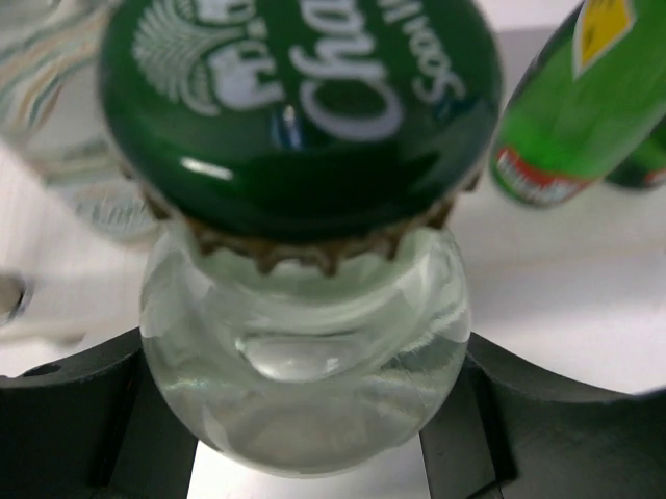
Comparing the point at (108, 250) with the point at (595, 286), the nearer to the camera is the point at (108, 250).
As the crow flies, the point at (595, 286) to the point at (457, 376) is 27.5 cm.
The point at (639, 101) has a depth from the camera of 17.5 cm.
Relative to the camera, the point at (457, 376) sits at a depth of 8.8 cm.
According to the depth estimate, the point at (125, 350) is 8.8 cm from the camera.
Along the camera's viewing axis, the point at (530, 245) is 24.2 cm out.
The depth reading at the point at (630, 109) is 17.9 cm.
